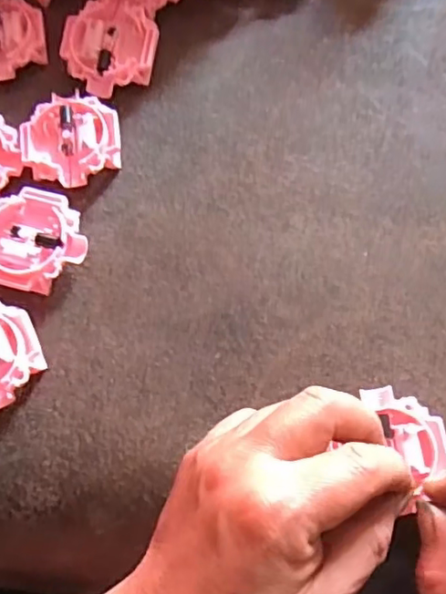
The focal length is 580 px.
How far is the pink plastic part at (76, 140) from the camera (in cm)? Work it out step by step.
Edges: (19, 140), (120, 140)
Actual span ≈ 5.6 cm
Span in pixels = 120 - 19 = 101 px
Distance from the camera = focal length * actual span / span in pixels = 580 * 5.6 / 101 = 32.2 cm
